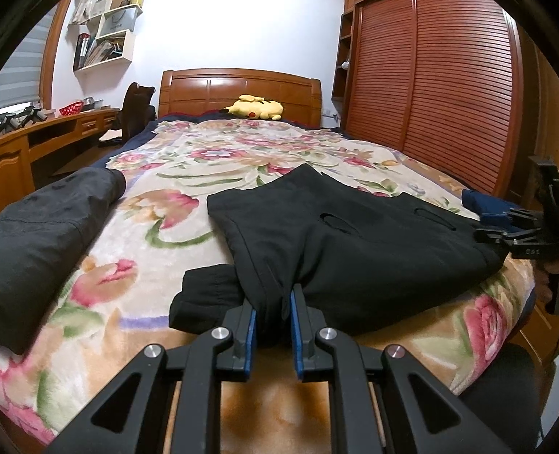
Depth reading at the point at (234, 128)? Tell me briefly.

The camera is 1.408 m from the point at (234, 128).

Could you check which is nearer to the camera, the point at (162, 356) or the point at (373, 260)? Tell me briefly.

Looks like the point at (162, 356).

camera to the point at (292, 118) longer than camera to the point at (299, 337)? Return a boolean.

true

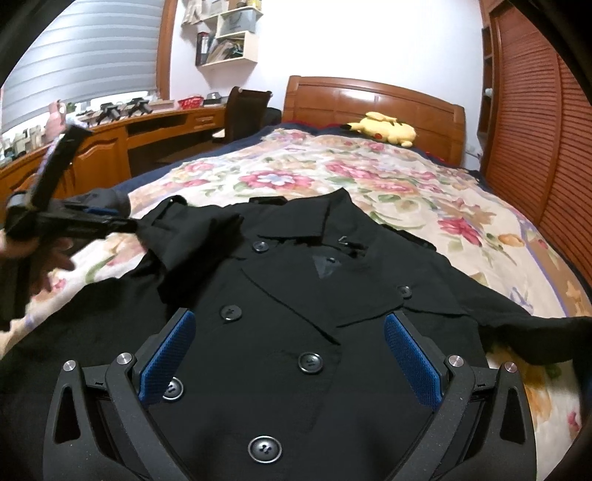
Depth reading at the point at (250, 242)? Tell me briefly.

The camera is 0.349 m from the point at (250, 242).

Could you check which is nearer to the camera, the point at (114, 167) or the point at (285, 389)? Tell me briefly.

Looks like the point at (285, 389).

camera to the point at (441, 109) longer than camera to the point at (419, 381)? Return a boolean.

true

